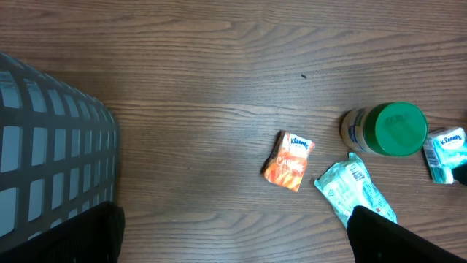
**If the green-lidded jar slid steadily leftward across the picture while the orange tissue pack stayed put, would their side-to-side gap shrink at first?**
Yes

**If the camera image were flipped horizontally, on which side of the orange tissue pack would the green-lidded jar appear, left or right?**
Left

